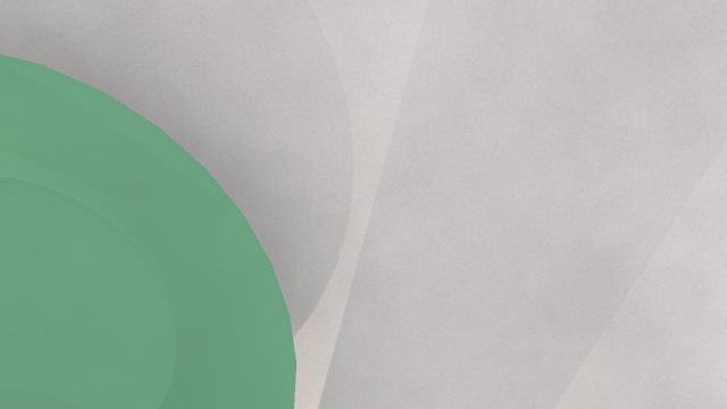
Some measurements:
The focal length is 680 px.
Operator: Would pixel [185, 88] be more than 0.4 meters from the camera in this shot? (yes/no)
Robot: no
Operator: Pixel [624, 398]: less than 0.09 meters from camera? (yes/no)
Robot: no
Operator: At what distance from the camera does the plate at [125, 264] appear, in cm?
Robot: about 19.6 centimeters
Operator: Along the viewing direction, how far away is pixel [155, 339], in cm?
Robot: about 20.4 centimeters
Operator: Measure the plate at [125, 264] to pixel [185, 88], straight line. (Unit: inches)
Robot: about 2.1 inches
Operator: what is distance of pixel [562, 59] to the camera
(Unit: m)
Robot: about 0.180 meters
